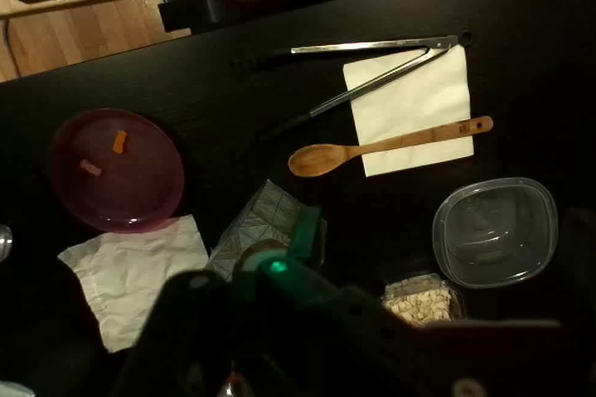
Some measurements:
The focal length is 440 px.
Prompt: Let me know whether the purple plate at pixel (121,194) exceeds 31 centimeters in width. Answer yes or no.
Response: no

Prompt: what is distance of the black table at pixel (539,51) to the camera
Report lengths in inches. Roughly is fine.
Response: roughly 25 inches

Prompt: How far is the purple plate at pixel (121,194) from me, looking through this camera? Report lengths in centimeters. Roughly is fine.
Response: roughly 66 centimeters

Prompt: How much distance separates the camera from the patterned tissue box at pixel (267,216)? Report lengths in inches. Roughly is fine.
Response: roughly 22 inches

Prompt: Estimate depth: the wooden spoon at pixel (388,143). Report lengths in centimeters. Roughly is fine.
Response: roughly 66 centimeters

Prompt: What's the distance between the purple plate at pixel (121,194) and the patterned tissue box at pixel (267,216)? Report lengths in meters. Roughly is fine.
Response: roughly 0.26 meters

